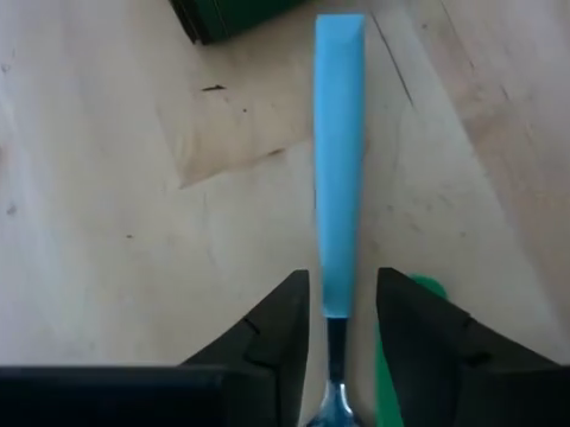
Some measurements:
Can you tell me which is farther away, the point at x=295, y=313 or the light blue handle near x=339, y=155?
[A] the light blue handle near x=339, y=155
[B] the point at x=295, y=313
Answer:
[A] the light blue handle near x=339, y=155
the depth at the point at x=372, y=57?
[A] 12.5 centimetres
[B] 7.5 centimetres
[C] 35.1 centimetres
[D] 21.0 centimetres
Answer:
[A] 12.5 centimetres
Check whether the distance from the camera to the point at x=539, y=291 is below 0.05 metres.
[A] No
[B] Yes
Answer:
[A] No
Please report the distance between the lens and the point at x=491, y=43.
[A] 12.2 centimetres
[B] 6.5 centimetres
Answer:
[A] 12.2 centimetres
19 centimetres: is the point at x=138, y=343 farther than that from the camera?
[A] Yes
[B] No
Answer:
[B] No
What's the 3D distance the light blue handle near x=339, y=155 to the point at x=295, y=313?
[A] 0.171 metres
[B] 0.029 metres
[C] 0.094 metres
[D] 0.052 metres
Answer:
[D] 0.052 metres
